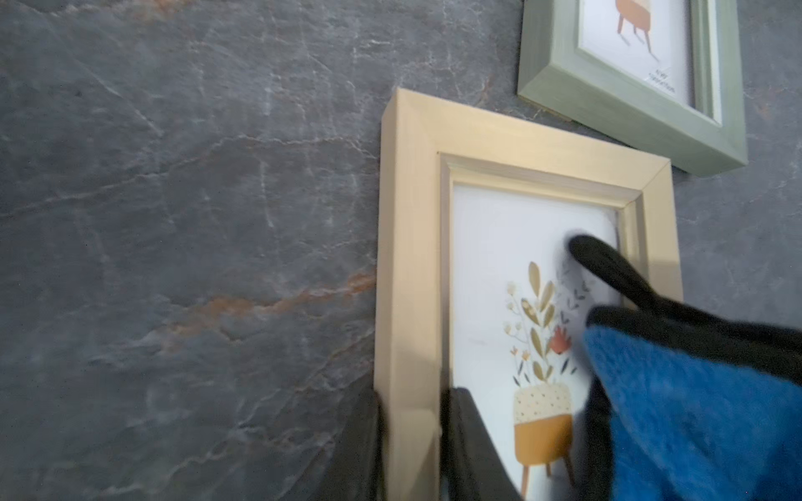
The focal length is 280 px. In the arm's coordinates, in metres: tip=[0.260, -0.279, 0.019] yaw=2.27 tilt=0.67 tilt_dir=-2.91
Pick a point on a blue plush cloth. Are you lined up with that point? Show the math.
Blue plush cloth: at (725, 402)
Where the gripper would land, going straight down: (403, 405)
Error right in the picture ≈ 0.080 m
Error up in the picture ≈ 0.007 m
Picture right, in the arm's axes = (cos(yaw), sin(yaw)) = (cos(2.27), sin(2.27)) = (-0.644, 0.765)
Picture up, in the arm's axes = (-sin(yaw), cos(yaw)) = (-0.765, -0.644)
Move = error right × picture right + error up × picture up = 0.080 × (-0.644, 0.765) + 0.007 × (-0.765, -0.644) = (-0.057, 0.057) m
New position = tip + move = (0.260, -0.279) + (-0.057, 0.057) = (0.203, -0.222) m
Distance to move = √((-0.057)² + 0.057²) = 0.081 m
Lined up (within 0.02 m)? 0.081 ≥ 0.02, so no
